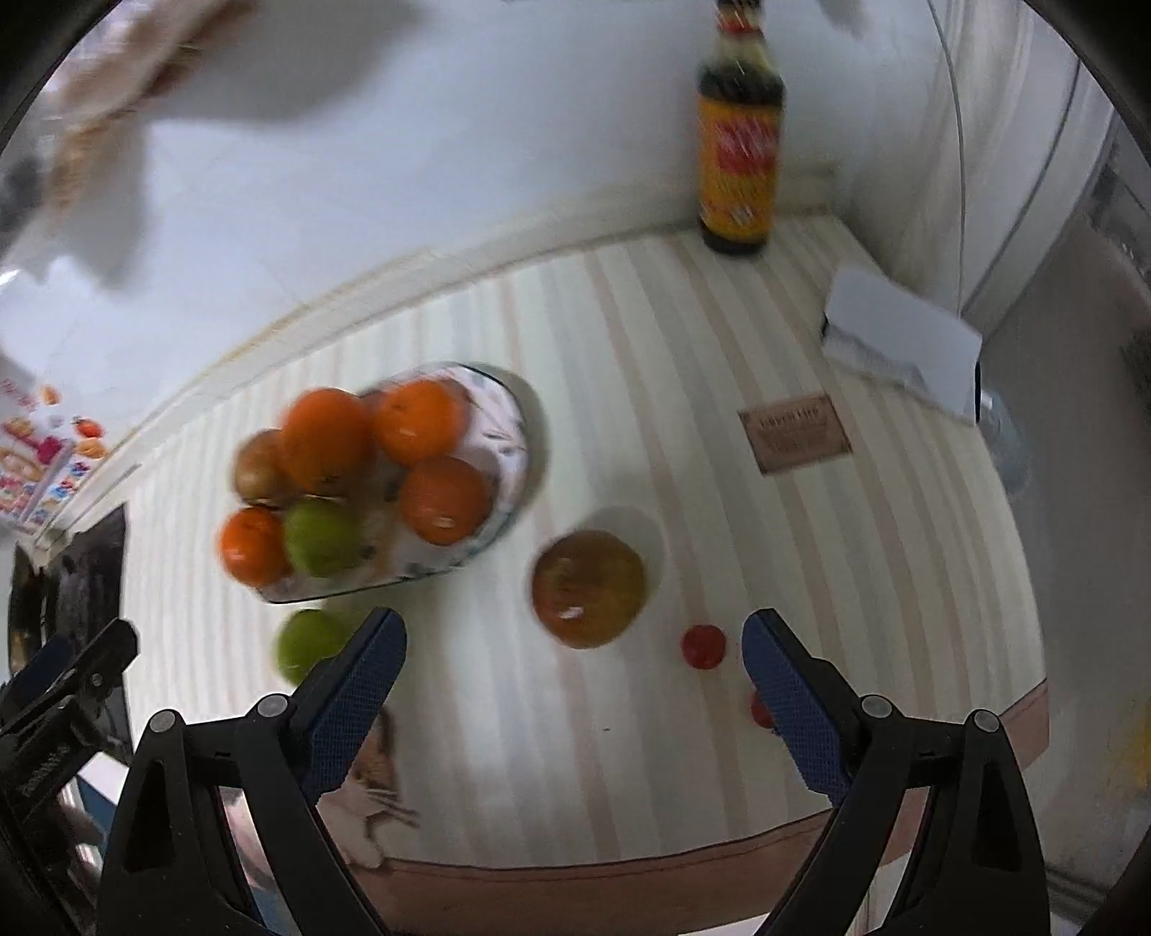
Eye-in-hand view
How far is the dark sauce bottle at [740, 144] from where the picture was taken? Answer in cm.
22.1 cm
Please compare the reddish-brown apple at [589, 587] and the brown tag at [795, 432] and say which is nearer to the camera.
The reddish-brown apple
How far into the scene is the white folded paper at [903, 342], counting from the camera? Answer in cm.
25.2 cm
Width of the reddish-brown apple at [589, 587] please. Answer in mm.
60 mm
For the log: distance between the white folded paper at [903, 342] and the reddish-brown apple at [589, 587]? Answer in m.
0.289 m
